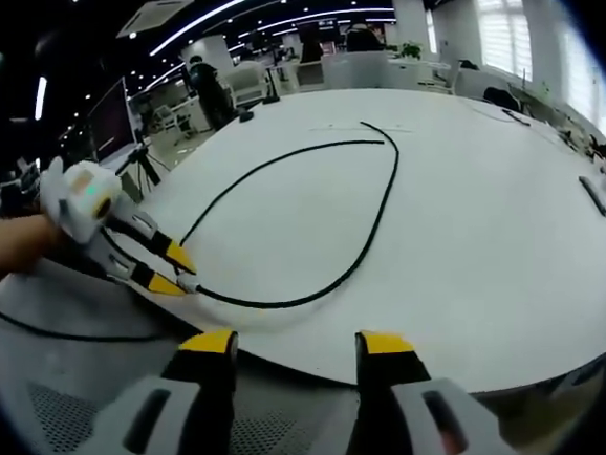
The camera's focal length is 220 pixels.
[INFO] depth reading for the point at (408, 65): 1930 millimetres
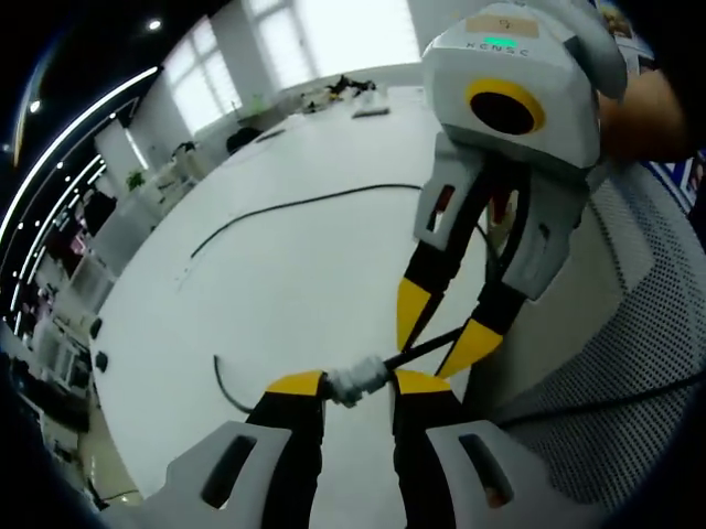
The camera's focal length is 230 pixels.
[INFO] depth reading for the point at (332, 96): 1231 millimetres
